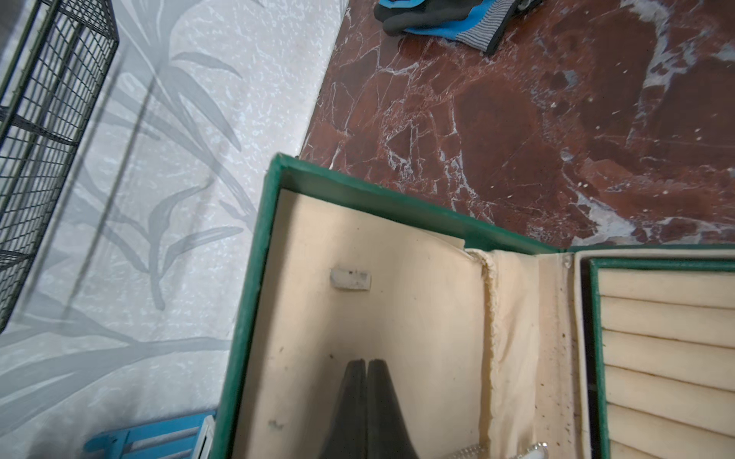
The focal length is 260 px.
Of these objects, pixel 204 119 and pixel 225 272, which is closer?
pixel 204 119

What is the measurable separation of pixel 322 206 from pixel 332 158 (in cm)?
33.8

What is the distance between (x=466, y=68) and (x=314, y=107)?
0.300 metres

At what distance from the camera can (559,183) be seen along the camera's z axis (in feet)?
0.698

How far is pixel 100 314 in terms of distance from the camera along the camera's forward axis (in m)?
0.368

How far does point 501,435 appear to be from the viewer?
5.21 inches

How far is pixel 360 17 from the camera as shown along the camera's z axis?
1.565 ft

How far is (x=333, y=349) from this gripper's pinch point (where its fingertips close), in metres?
0.017

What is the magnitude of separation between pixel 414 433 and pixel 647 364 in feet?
0.386

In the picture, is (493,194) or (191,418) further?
(191,418)

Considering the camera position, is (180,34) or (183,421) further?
(183,421)

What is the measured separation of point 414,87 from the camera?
0.345 metres

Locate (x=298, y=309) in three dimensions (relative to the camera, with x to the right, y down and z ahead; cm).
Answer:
(-2.6, 2.9, 9.9)

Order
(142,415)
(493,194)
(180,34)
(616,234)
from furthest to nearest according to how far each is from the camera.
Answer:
(142,415), (180,34), (493,194), (616,234)

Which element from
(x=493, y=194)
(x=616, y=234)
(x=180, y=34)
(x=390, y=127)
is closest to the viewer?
(x=616, y=234)

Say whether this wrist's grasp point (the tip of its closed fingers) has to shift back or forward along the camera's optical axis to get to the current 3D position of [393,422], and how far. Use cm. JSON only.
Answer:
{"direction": "back", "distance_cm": 3.0}

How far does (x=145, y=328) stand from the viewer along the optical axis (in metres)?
0.407

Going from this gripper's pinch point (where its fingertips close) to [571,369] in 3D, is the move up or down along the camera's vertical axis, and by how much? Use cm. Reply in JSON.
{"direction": "down", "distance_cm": 2.1}

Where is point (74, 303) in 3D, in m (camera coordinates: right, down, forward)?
(-0.396, 0.096, 0.348)

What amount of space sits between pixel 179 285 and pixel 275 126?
314 millimetres

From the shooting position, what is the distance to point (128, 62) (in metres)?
0.351

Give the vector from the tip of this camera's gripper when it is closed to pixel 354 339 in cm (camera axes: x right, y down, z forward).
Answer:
(-0.5, -0.6, 1.4)

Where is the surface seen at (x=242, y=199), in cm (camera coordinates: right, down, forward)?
(-23.1, -5.0, 47.9)

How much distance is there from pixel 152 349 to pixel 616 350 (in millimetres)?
568

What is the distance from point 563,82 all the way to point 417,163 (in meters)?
0.149

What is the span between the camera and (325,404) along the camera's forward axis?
0.328 feet

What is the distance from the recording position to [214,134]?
0.434 m
